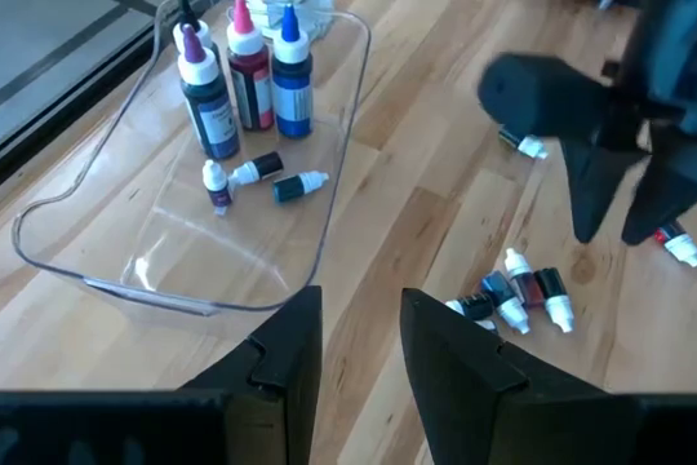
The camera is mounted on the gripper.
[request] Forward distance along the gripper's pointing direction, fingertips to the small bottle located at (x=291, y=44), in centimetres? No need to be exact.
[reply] around 24 centimetres
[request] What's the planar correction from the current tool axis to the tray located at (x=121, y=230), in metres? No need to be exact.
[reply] 0.19 metres to the left; 0.06 metres down
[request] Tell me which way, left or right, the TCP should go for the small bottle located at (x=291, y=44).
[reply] left
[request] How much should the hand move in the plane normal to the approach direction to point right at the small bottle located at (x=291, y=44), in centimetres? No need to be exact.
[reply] 4 centimetres to the left; 8 centimetres up
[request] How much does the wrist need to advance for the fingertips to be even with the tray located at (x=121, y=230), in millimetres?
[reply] around 233 millimetres
